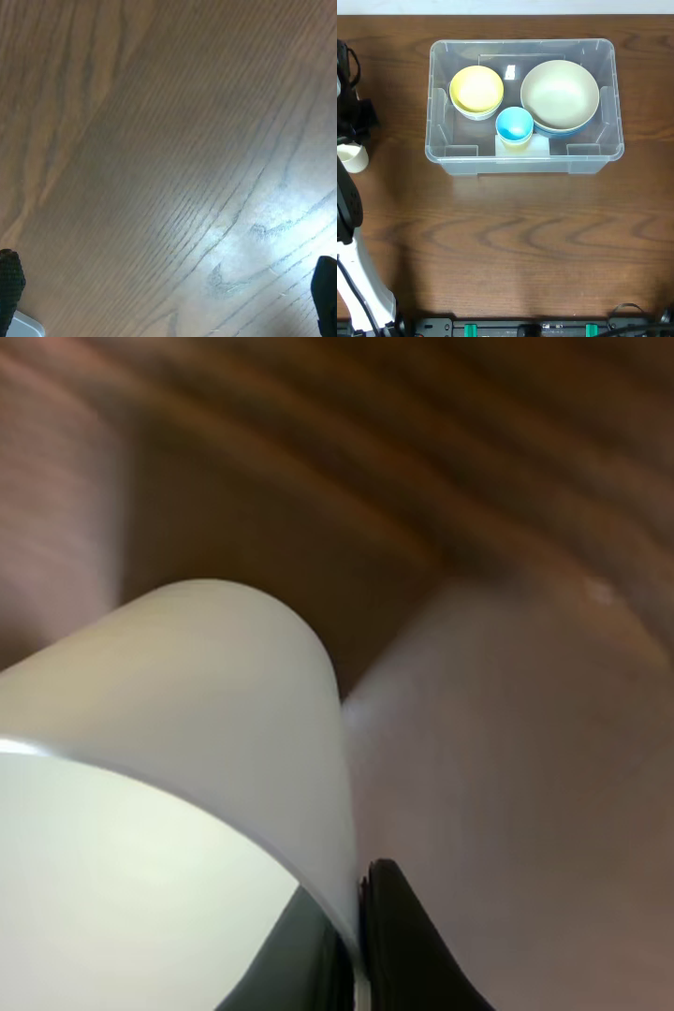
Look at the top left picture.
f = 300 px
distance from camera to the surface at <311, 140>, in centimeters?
~26.6 cm
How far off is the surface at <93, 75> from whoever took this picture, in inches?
~10.0 in
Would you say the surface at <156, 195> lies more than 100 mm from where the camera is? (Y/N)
Y
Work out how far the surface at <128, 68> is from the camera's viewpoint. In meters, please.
~0.252 m
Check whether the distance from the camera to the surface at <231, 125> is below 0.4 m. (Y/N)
Y
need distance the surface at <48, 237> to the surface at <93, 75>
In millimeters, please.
~168 mm
